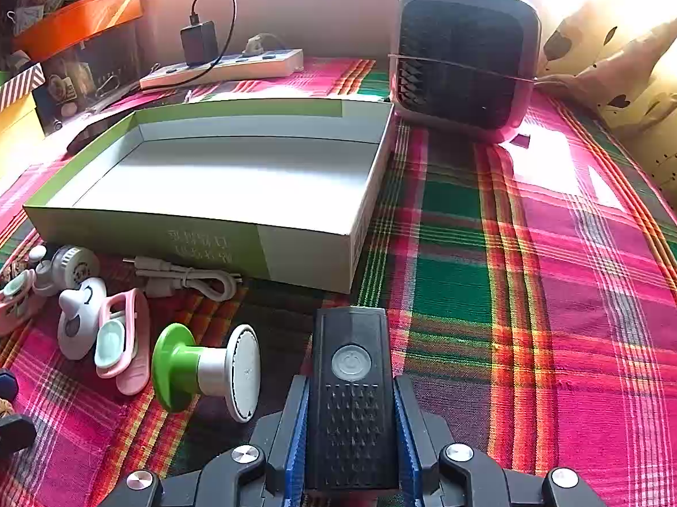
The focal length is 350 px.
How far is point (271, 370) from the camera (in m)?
0.135
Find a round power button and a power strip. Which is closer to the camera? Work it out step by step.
Round power button: pixel (352, 366), depth: about 11.1 cm
Power strip: pixel (223, 68), depth: about 38.5 cm
Compare the depths: 11.1 < 38.5
Answer: round power button
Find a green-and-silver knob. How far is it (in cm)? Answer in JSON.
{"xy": [200, 369], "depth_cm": 10.7}
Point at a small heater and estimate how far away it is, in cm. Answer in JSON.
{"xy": [464, 51], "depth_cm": 20.1}
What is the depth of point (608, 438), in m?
0.109
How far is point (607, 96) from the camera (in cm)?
33.5
